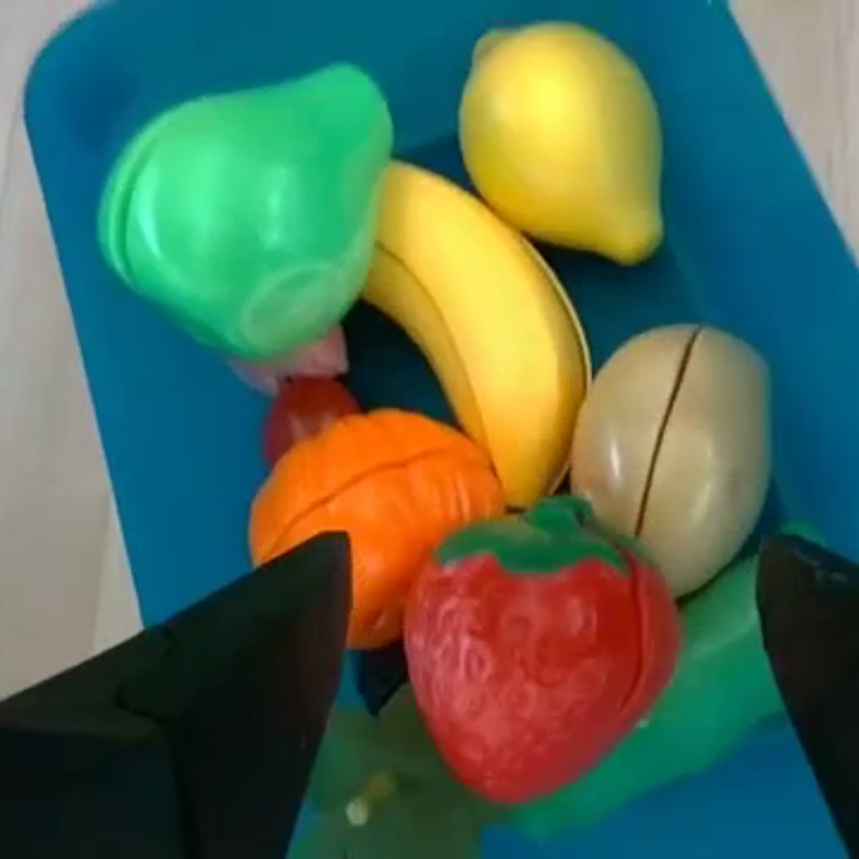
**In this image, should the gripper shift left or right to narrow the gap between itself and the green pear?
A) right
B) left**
B) left

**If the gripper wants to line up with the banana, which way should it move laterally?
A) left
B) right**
A) left

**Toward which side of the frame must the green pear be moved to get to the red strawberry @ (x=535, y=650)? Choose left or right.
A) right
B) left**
A) right

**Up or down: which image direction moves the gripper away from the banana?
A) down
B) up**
A) down

